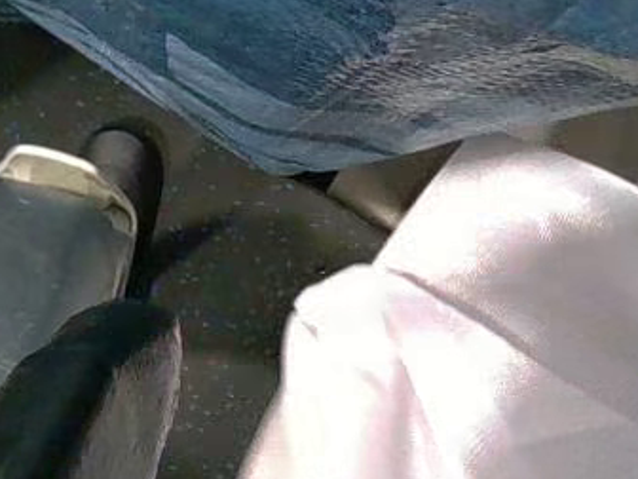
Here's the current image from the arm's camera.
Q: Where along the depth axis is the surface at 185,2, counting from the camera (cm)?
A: 17.0 centimetres
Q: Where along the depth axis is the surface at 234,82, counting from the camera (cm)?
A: 21.4 centimetres
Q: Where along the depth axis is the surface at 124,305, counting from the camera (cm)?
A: 9.3 centimetres
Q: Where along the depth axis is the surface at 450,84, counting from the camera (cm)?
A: 18.9 centimetres
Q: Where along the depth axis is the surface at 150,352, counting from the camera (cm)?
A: 8.9 centimetres
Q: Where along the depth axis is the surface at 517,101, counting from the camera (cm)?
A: 19.6 centimetres
